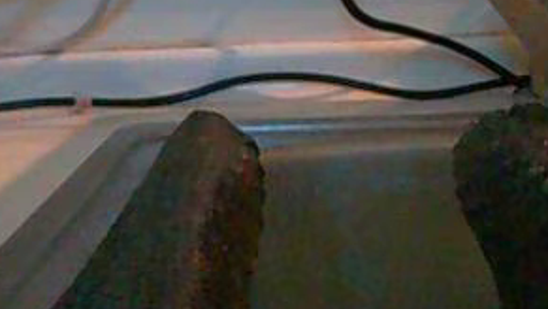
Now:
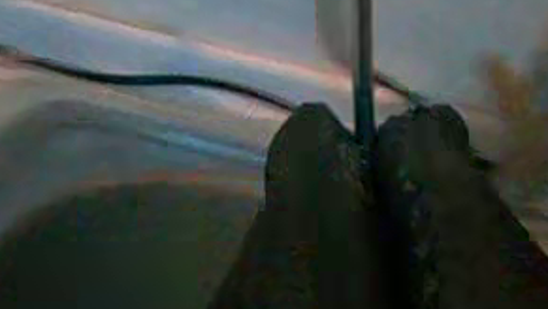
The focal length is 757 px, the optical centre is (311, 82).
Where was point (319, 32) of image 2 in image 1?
[339, 6]
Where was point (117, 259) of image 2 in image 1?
hidden
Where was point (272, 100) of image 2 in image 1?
[318, 78]
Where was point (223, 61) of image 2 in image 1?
[263, 55]
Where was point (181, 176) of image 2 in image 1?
hidden
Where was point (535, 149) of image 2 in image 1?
out of view
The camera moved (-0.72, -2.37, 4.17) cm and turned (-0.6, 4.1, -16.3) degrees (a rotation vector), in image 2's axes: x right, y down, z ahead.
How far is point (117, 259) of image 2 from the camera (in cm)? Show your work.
Same point in image 1: hidden, so can't triangulate
Depth ≈ 33.4 cm
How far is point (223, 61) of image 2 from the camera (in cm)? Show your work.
Same point in image 1: (263, 55)
Lens distortion: small
With the camera's turn undone = (263, 55) rotated by (0.6, -4.1, 16.3) degrees = (220, 27)
Parallax in y = 27 − 61 = -34 px
Pixels from centre = 27 − 82 = -55 px
Depth = (focal length × move down − pixels from centre × move ahead) / parallax = (757 × (-2.37) − (-55) × 4.17) / (-34) = (-1794.09 − (-229.35)) / (-34) = -1564.74 / (-34) = 46.0 cm
